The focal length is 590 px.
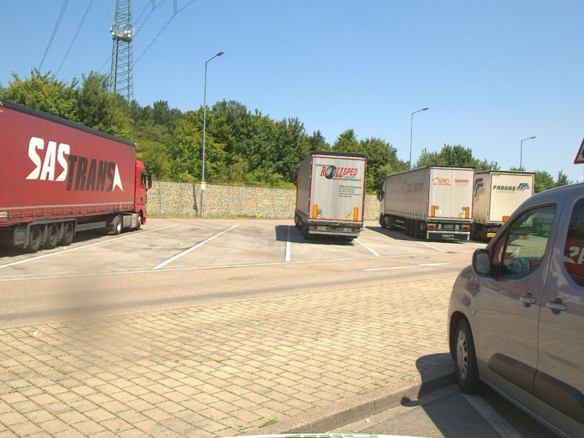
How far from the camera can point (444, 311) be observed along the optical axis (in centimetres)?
870

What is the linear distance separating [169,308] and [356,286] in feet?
13.5

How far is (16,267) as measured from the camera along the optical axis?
14.6m

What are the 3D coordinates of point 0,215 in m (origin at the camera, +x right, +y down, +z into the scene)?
(-7.56, -0.08, 15.42)

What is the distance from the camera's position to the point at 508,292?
4.41 m

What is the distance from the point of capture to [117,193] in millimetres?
25380

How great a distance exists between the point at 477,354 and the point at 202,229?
2881cm

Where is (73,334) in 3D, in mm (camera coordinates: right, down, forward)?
(-2393, 1210, 6498)

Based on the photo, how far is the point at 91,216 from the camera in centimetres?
2239

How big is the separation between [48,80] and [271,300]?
1589 inches

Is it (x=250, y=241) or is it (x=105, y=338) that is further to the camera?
(x=250, y=241)

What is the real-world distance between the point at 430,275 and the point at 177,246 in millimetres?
10837

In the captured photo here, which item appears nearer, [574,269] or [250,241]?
[574,269]

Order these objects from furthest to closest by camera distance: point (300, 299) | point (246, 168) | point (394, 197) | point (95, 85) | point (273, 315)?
point (246, 168)
point (95, 85)
point (394, 197)
point (300, 299)
point (273, 315)

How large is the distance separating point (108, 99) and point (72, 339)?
137 feet

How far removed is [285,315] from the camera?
26.4 feet

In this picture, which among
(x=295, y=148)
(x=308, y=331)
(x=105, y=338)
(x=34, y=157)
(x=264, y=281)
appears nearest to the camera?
(x=105, y=338)

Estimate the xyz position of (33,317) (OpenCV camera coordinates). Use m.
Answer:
(-3.52, 1.28, 8.09)

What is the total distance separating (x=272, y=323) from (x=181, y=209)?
134 ft

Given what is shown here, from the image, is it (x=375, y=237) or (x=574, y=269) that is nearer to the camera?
(x=574, y=269)

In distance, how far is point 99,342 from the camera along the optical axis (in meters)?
6.22

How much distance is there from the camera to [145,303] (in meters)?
9.47

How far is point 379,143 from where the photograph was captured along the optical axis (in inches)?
2882
